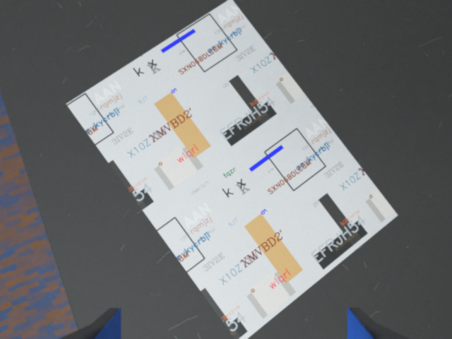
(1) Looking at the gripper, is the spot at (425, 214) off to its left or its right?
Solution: right
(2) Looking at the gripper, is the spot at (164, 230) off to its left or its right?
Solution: left
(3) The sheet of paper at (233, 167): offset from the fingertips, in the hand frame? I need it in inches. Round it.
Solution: left by 0 inches; up by 3 inches; forward by 9 inches
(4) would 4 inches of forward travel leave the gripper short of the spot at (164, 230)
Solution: yes
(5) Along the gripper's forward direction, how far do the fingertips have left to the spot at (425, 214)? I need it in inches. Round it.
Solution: 9 inches
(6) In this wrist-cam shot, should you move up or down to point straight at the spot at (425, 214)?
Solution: up
